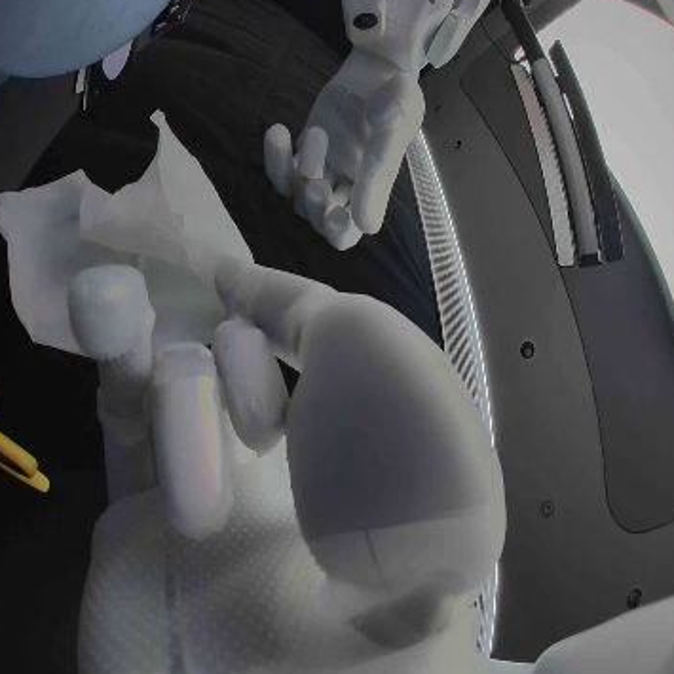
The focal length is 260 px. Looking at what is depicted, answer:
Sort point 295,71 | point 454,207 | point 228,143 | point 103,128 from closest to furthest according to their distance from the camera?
1. point 103,128
2. point 228,143
3. point 295,71
4. point 454,207

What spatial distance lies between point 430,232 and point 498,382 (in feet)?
3.218

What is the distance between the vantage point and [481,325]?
1425 millimetres

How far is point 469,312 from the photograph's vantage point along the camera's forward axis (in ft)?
4.874

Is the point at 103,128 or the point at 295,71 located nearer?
the point at 103,128

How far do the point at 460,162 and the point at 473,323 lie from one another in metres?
1.042

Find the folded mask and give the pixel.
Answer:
(139, 213)

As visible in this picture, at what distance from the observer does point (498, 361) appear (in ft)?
4.275

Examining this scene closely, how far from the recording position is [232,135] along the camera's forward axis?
2.534 ft

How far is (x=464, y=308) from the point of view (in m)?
1.514

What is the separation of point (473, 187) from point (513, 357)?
998 mm

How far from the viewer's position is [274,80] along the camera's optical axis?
1055mm

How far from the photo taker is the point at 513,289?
129.4 cm

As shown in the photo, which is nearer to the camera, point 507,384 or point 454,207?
point 507,384

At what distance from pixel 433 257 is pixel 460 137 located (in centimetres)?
89.3

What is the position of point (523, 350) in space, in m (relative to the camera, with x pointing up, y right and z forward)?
(-0.057, 1.014, 1.205)

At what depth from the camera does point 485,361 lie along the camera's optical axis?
1.365 metres

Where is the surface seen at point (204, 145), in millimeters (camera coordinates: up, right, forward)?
(517, -424, 679)
